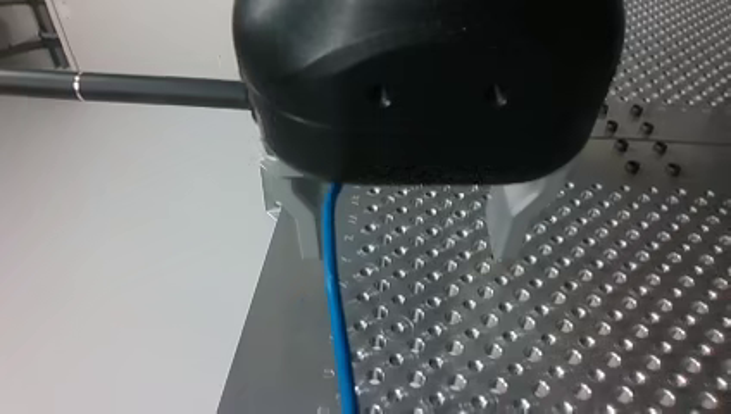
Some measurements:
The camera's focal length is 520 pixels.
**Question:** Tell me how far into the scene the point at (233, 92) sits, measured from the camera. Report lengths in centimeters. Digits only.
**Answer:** 54.0

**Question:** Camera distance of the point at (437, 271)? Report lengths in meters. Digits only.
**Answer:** 0.314

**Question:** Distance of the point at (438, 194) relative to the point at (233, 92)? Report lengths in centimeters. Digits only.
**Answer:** 27.9

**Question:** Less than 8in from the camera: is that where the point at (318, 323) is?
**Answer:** No.

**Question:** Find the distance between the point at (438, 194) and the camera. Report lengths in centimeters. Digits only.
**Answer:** 37.0

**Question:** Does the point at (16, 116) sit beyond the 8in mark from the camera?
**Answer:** Yes.

